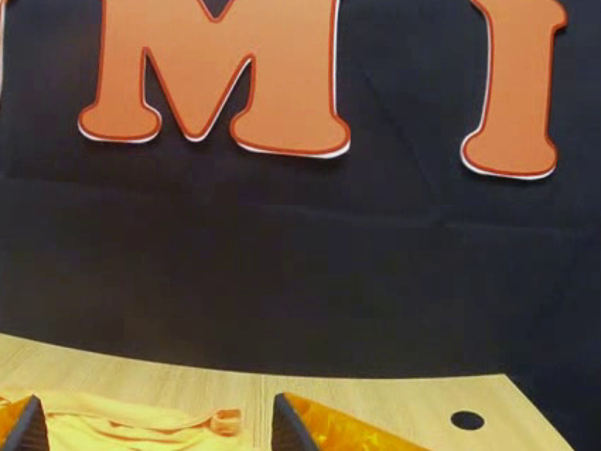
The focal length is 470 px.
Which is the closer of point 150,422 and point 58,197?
point 150,422

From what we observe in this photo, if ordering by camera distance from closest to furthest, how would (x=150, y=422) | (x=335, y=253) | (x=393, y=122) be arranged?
(x=150, y=422) < (x=393, y=122) < (x=335, y=253)

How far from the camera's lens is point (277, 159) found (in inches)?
22.14

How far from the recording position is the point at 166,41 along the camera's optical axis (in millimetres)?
504

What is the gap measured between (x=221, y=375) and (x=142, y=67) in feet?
1.662

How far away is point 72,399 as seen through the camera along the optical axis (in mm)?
479

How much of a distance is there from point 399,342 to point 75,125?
1.921ft

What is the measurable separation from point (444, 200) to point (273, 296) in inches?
10.84

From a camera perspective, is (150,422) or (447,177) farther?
(447,177)

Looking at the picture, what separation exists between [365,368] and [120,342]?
0.385 metres

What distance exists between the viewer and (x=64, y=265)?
602 mm

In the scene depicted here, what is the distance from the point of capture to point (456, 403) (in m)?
0.608

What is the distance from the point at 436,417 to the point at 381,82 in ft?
1.645

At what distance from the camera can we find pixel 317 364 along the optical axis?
669 millimetres

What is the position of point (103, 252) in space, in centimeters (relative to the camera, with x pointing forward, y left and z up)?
(59.7, 27.5, -4.5)

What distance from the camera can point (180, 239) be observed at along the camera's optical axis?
23.38 inches

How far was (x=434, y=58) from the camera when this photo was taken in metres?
0.527

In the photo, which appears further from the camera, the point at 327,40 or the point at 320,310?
the point at 320,310

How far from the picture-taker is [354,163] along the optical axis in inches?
22.32

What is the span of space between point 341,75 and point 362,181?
0.150 meters

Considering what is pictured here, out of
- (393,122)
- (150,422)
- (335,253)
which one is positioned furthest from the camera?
(335,253)

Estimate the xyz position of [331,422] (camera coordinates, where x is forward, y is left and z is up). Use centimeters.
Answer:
(12.9, -1.4, -6.7)

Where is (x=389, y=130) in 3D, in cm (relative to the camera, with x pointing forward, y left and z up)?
(55.5, -11.7, 13.0)
